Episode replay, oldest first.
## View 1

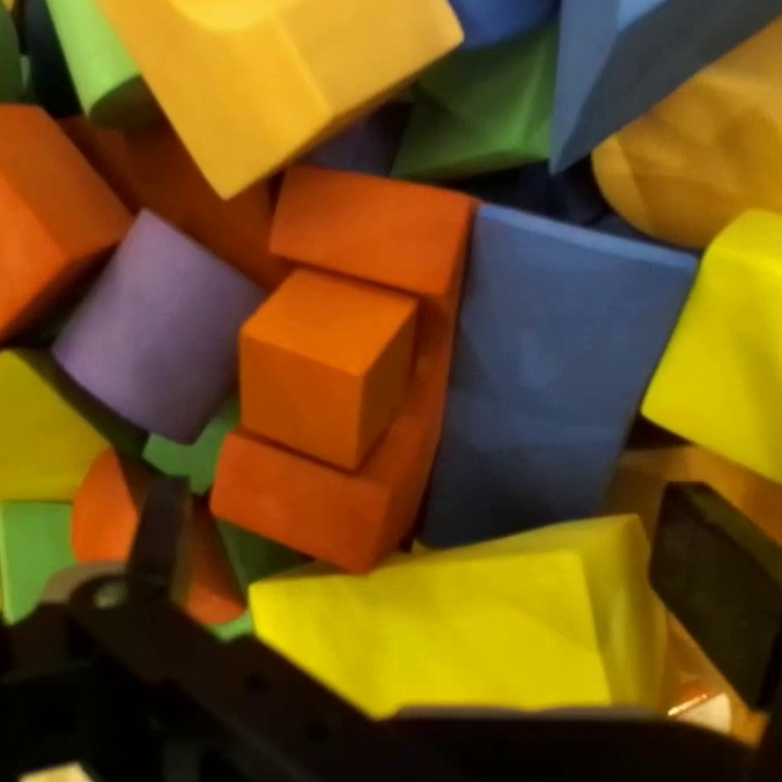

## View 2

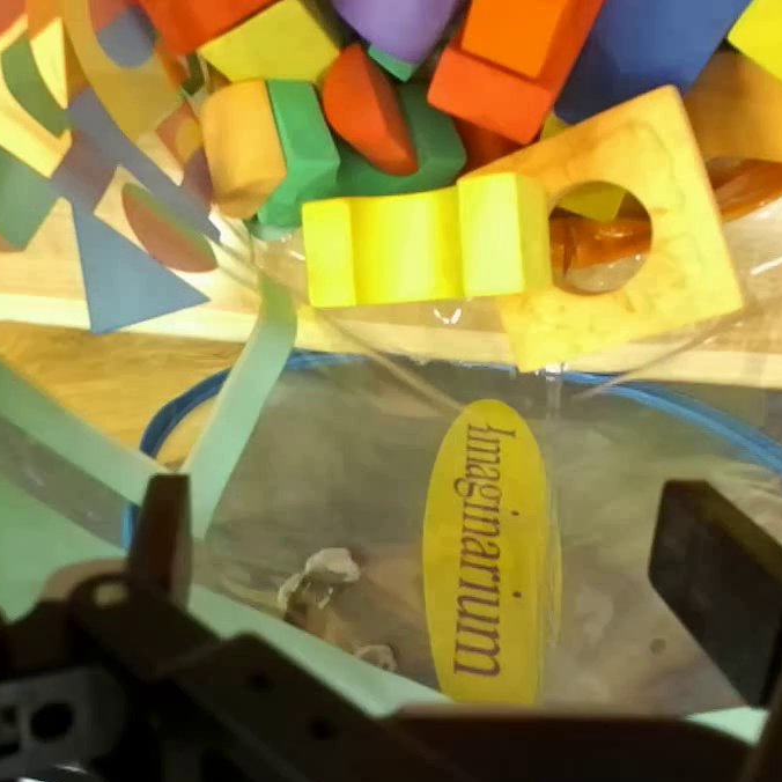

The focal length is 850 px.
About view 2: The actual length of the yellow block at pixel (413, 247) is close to 81 mm.
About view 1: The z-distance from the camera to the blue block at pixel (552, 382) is 159 mm.
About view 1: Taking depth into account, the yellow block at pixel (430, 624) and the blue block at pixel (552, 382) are 51 mm apart.
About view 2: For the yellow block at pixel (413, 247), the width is 36 mm.
